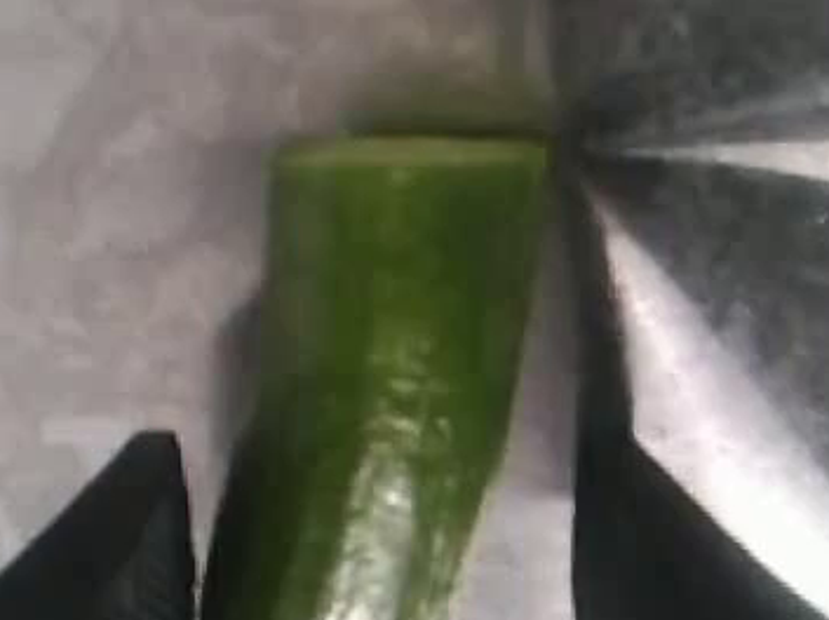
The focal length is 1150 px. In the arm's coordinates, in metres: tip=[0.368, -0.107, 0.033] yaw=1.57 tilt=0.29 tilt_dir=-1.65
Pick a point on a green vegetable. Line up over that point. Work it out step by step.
Green vegetable: pixel (374, 405)
Going straight down, the gripper lands at: (386, 516)
Error right in the image: about 0.003 m
Error up in the image: about 0.021 m
Image right, in the arm's axes = (cos(yaw), sin(yaw)) = (cos(1.57), sin(1.57)) = (0.001, 1.000)
Image up, in the arm's axes = (-sin(yaw), cos(yaw)) = (-1.000, 0.001)
Move = error right * image right + error up * image up = 0.003 * (0.001, 1.000) + 0.021 * (-1.000, 0.001) = (-0.021, 0.003) m
Goal = tip + move = (0.368, -0.107) + (-0.021, 0.003) = (0.347, -0.104) m
Length of the move = sqrt((-0.021)^2 + 0.003^2) = 0.021 m
Lined up already (within 0.02 m)? 0.021 >= 0.02, so no
